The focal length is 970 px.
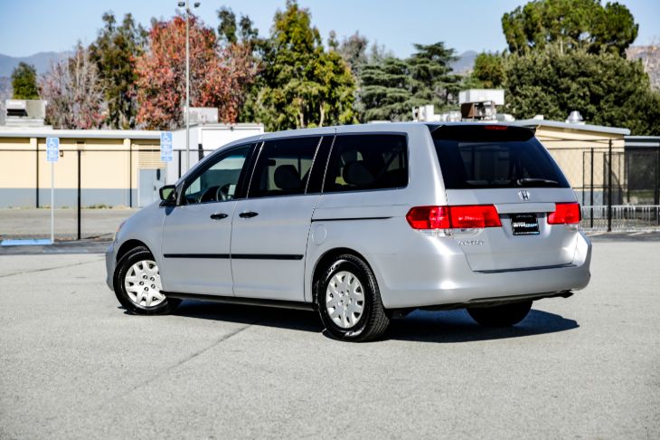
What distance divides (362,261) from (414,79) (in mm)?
65578

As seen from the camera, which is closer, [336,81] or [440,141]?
[440,141]

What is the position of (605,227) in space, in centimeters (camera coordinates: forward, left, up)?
(2912, -827, -23)

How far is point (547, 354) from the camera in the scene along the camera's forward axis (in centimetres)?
764

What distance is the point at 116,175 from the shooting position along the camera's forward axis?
47312 mm

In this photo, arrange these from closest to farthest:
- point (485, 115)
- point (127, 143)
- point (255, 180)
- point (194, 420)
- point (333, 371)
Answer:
point (194, 420), point (333, 371), point (255, 180), point (485, 115), point (127, 143)

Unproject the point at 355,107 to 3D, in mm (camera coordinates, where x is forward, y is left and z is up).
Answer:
(73125, -1944, 8493)

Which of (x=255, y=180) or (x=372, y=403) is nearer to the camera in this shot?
(x=372, y=403)

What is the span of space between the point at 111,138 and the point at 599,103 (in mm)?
33686

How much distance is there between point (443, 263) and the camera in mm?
7598

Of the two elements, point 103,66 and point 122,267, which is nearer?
point 122,267

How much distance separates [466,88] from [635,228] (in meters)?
47.0

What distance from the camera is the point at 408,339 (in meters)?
8.48

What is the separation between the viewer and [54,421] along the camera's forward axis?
217 inches

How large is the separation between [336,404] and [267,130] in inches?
2160

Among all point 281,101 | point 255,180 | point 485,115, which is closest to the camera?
point 255,180

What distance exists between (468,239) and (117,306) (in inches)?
189

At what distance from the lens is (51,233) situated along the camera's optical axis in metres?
23.5

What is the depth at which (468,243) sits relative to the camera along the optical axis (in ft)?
25.1

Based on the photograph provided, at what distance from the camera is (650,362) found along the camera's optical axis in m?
7.27

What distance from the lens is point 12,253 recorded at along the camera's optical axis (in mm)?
19734

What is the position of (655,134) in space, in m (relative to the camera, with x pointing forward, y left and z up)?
(63.62, -21.34, 5.61)

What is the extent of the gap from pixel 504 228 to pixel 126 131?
40806 mm
